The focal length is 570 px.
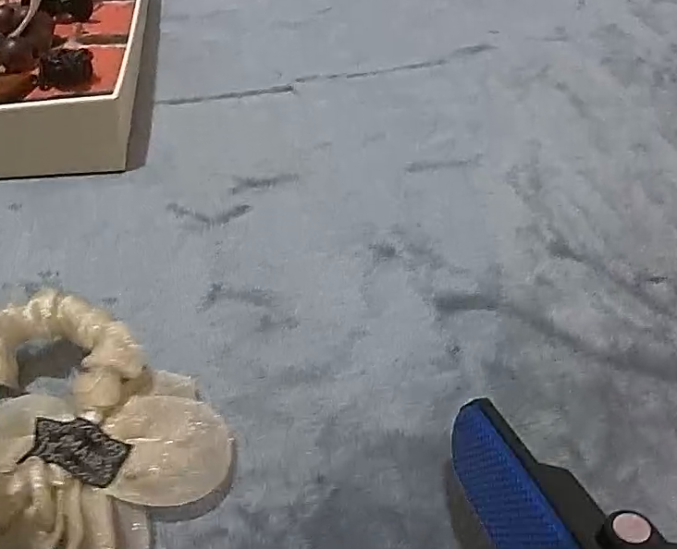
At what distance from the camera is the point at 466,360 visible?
0.167m

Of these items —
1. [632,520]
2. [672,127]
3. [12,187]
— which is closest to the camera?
[632,520]

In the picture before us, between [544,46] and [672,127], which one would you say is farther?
[544,46]

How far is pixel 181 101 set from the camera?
258 mm

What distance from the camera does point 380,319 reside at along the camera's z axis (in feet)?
0.573

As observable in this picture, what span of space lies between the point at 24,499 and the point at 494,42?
0.344m

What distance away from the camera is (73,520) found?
0.104 metres

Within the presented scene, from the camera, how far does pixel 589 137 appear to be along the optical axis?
0.860 ft

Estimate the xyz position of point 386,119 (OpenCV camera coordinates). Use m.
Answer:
(0.023, -0.070, 0.256)

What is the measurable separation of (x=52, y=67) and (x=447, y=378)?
0.758ft

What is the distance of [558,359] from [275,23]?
0.271m

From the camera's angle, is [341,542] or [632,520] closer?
[632,520]

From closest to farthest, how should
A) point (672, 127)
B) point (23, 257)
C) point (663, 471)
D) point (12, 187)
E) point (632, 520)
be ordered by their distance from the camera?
point (632, 520) < point (663, 471) < point (23, 257) < point (12, 187) < point (672, 127)

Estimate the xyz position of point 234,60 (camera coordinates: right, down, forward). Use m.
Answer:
(-0.054, -0.117, 0.294)

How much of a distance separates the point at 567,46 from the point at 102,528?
35.8 cm

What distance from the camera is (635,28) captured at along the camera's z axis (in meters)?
0.335

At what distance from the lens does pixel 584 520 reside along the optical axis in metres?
0.078

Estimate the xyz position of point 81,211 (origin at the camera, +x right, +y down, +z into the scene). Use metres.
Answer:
(-0.093, -0.023, 0.193)

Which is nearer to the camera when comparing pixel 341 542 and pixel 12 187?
pixel 341 542

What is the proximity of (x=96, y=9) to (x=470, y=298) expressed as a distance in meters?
0.312

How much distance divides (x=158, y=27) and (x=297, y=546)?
0.310 m

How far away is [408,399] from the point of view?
156mm

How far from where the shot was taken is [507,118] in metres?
0.267
